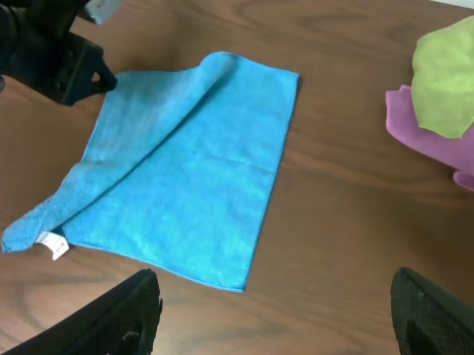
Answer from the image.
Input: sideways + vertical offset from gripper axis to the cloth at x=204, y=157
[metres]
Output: The gripper should go 0.085 metres left and 0.076 metres down.
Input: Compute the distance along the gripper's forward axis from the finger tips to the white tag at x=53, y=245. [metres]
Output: 0.220 metres from the fingertips.
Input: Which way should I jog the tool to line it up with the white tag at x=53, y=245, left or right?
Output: The white tag at x=53, y=245? left.
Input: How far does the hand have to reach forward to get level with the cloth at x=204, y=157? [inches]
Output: Around 12.0 inches to go.
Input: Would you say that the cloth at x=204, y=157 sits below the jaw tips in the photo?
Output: No.
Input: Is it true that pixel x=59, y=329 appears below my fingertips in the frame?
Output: Yes.
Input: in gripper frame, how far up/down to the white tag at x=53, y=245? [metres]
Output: Move 0.149 metres down.
